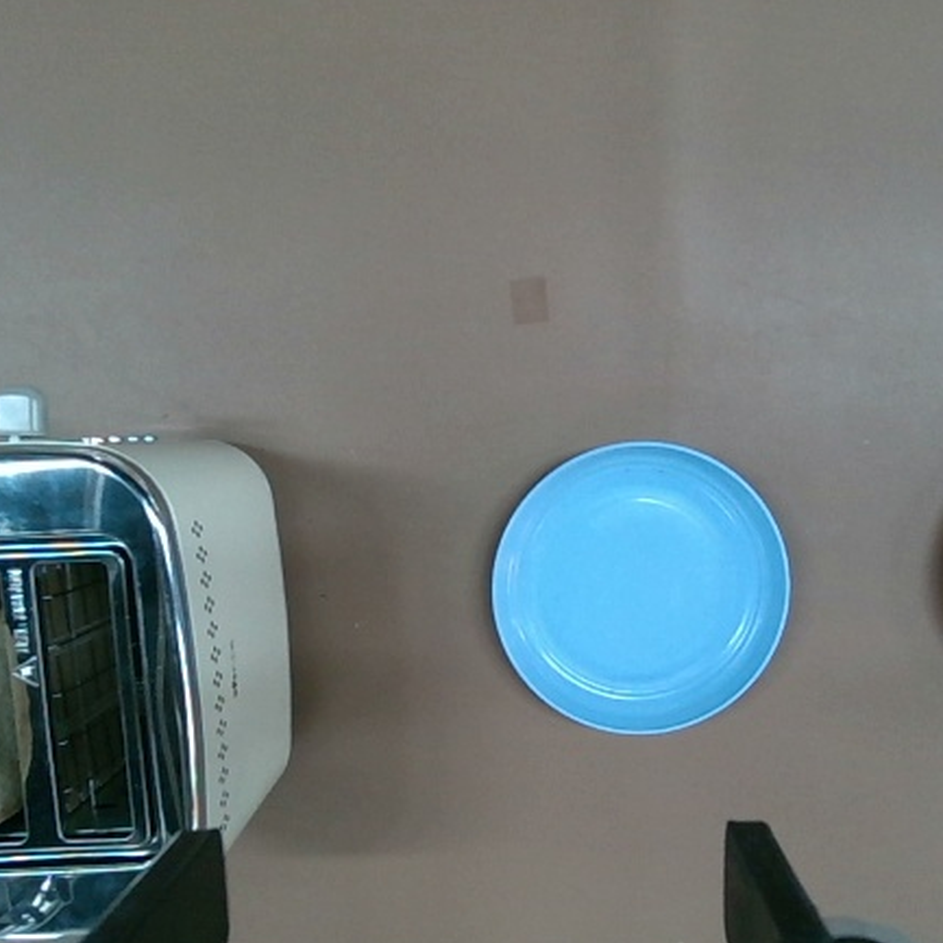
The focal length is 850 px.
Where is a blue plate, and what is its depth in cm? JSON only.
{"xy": [641, 569], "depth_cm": 57.5}
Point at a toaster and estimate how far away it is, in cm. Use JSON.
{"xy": [123, 549], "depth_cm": 39.4}
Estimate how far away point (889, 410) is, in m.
0.57
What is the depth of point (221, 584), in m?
0.45
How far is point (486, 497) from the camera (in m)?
0.57
